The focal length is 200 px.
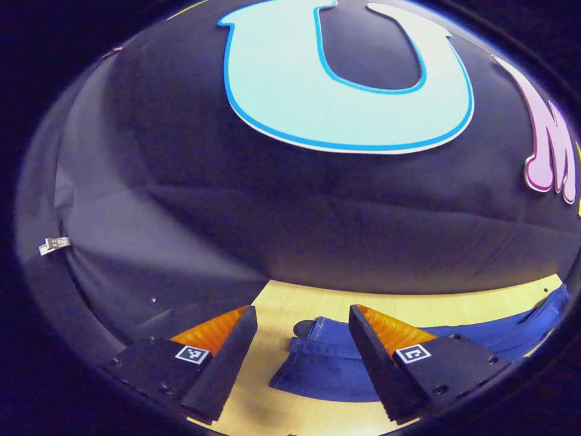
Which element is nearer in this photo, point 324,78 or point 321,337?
point 324,78

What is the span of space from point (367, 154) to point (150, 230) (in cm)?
42.4

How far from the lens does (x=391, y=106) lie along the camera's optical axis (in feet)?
0.47

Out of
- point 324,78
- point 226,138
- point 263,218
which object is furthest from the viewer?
point 263,218

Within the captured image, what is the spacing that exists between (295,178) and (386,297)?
36.6 centimetres

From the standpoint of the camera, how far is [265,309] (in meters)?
0.38

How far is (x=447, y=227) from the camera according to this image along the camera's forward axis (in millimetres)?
208

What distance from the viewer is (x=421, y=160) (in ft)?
0.54

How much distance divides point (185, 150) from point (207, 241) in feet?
0.72

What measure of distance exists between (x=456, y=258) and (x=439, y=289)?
133mm

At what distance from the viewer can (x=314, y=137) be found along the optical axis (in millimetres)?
179

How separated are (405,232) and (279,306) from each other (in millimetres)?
309

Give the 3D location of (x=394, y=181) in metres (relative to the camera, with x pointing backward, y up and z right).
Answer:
(-0.191, 0.048, 0.117)

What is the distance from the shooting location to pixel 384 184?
199mm

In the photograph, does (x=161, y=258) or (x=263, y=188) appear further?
(x=161, y=258)

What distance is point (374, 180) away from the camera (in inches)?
7.82

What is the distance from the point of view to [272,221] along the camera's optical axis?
0.969 feet

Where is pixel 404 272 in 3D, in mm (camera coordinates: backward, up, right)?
(-300, -114, 209)

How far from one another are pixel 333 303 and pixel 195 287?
0.33 m

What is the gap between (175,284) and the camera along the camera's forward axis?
381 mm

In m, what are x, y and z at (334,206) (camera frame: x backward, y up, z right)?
(-0.242, 0.016, 0.057)

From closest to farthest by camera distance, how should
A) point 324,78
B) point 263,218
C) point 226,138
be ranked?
point 324,78 → point 226,138 → point 263,218
